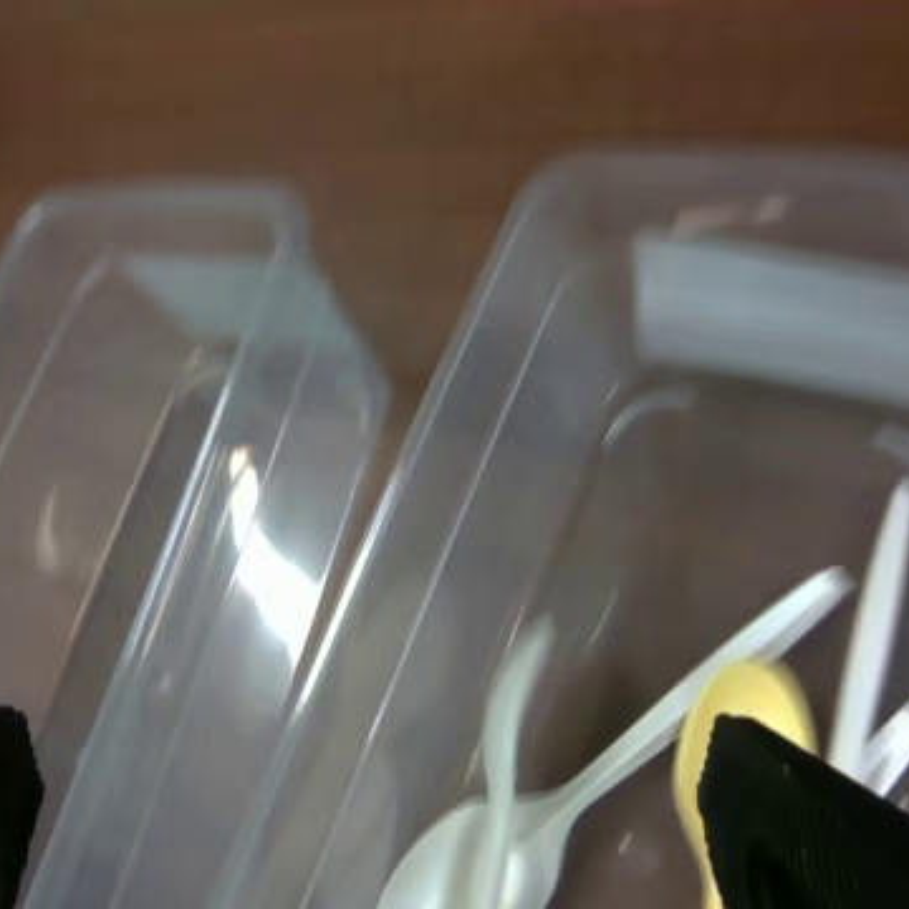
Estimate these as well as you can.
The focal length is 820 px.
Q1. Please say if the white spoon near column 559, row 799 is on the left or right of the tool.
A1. To line up with the white spoon near column 559, row 799, the gripper must shift right.

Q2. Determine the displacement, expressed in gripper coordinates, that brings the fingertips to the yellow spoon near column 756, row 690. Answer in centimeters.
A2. Measured from the fingertips in the gripper frame, the yellow spoon near column 756, row 690 lies 10.4 cm right, 7.8 cm down and 10.2 cm forward.

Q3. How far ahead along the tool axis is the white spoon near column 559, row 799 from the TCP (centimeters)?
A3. Ignoring sideways offset, the white spoon near column 559, row 799 is ahead of the fingertips along the approach axis by 10.2 cm.

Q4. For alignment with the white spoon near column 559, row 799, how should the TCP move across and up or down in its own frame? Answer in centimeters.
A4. In the end effector's frame, pointing the fingers straight at the white spoon near column 559, row 799 calls for a shift of 5.4 cm right and 11.8 cm down.

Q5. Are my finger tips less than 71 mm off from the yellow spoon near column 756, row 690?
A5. no

